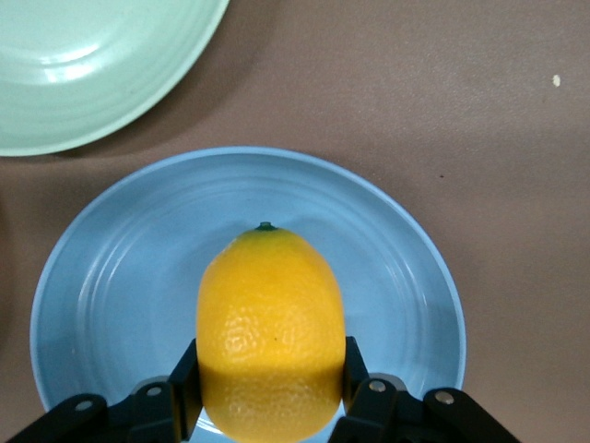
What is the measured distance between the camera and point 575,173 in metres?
0.168

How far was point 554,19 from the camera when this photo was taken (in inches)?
6.08

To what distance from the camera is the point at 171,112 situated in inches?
6.54

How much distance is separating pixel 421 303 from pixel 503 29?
0.129 m

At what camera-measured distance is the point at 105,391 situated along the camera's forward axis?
17.7 centimetres

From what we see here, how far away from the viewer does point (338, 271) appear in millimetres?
176

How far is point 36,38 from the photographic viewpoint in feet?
0.507

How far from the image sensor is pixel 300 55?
0.159 metres

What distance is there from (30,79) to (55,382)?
0.452 feet

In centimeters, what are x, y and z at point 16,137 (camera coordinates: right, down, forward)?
(-11.5, -3.5, 14.5)

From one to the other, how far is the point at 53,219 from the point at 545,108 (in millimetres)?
243

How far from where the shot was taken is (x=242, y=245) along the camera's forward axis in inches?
5.51

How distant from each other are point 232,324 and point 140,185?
0.076 meters

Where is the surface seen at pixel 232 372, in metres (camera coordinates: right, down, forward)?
(-0.022, 0.050, 0.120)

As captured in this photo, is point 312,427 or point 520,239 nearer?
point 312,427

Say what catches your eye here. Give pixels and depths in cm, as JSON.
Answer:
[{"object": "blue plate", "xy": [396, 277], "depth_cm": 17.2}, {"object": "lemon", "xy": [268, 332], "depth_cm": 12.0}]

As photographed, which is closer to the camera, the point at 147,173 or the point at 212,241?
the point at 147,173
